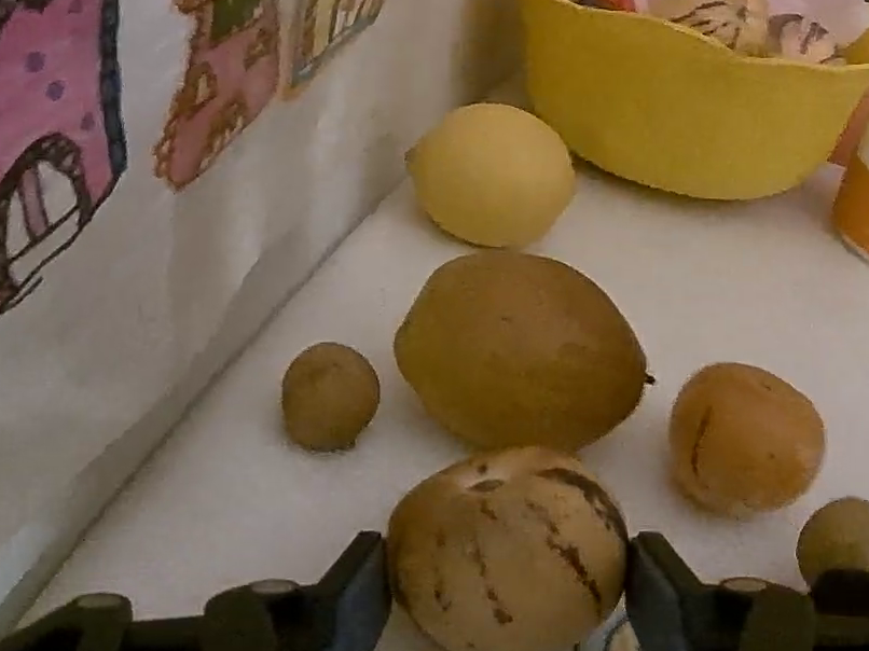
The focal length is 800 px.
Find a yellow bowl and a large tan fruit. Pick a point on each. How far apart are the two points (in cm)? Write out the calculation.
Yellow bowl: at (665, 109), depth ≈ 32.5 cm
Large tan fruit: at (515, 352), depth ≈ 19.8 cm
Difference across the image ≈ 12.4 cm
Depth difference = 32.5 - 19.8 = 12.7 cm
Total distance = sqrt(difference across the image^2 + depth difference^2) = sqrt(12.4^2 + 12.7^2) = 17.7 cm
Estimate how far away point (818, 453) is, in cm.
21.2
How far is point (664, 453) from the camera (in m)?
0.240
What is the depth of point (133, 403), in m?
0.152
